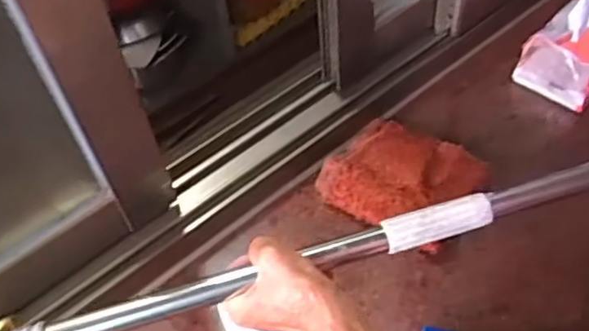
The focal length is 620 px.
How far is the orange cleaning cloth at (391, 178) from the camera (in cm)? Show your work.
Edges: (319, 196), (466, 148)
True size ≈ 16.1 cm
Size in the image = √((466 − 319)² + (196 − 148)²) = 155 px
Distance = focal length × true size ÷ size in the image = 620 × 16.1 ÷ 155 = 64.4 cm
